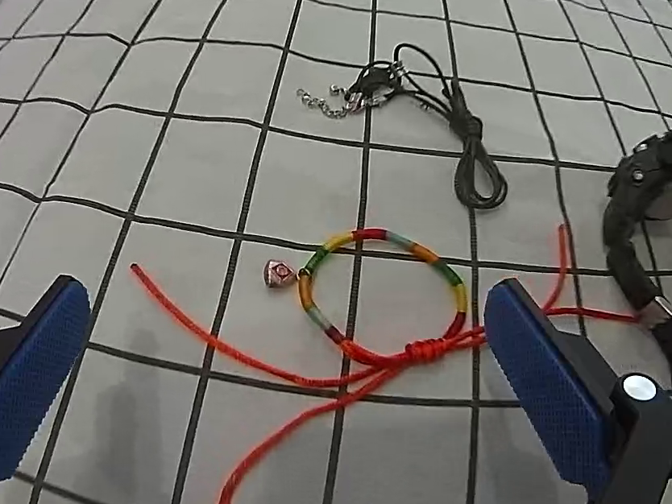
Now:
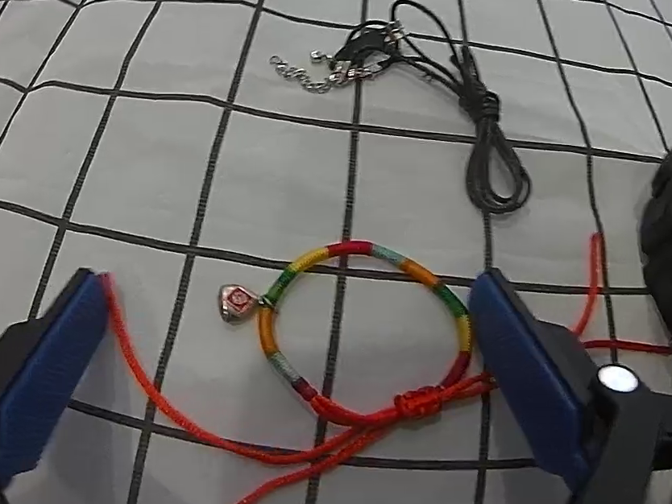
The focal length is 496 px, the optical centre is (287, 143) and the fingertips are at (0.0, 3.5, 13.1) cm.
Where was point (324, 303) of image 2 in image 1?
[348, 273]
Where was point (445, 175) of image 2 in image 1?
[439, 181]
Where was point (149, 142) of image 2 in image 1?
[200, 153]
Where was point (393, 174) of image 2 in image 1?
[398, 179]
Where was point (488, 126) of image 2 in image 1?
[473, 142]
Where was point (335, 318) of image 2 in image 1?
[357, 284]
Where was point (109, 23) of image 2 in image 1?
[160, 59]
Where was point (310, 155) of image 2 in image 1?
[332, 166]
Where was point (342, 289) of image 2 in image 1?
[359, 262]
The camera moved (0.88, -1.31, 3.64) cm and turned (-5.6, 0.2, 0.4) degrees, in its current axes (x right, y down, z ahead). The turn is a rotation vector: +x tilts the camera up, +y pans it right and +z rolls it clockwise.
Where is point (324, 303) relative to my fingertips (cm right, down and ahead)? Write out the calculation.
Same point in image 1: (348, 273)
Lens distortion: small
Without the rotation = (348, 273) rotated by (5.6, -0.2, -0.4) degrees = (346, 222)
Disparity in y = 222 - 303 = -81 px
Pixels from centre = 222 - 143 = 79 px
Depth = (focal length * move down - pixels from centre * move ahead) / disparity = (496 * (-1.31) - 79 * 3.64) / (-81) = (-649.76 - 287.56) / (-81) = -937.32 / (-81) = 11.6 cm
Right of the camera: about 0.9 cm
Down from the camera: about 3.9 cm
From the fingertips = (right, down, depth) - fingertips = (0.9, 3.9, 11.6) - (0.0, 3.5, 13.1) = (0.9, 0.4, -1.5) cm
If I closed now, would that point be between the fingertips? yes
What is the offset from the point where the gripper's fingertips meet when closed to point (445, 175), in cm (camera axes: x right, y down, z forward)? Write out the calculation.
Same point in image 1: (439, 181)
Lens distortion: small
Without the rotation = (439, 181) rotated by (5.6, -0.2, -0.4) degrees = (437, 131)
Disparity in y = 131 - 175 = -44 px
Pixels from centre = 131 - 143 = -12 px
Depth = (focal length * move down - pixels from centre * move ahead) / disparity = (496 * (-1.31) - (-12) * 3.64) / (-44) = (-649.76 - (-43.68)) / (-44) = -606.08 / (-44) = 13.8 cm
Right of the camera: about 4.6 cm
Down from the camera: about 0.9 cm
From the fingertips = (right, down, depth) - fingertips = (4.6, 0.9, 13.8) - (0.0, 3.5, 13.1) = (4.6, -2.6, 0.7) cm
If I closed now, would that point be between the fingertips? no
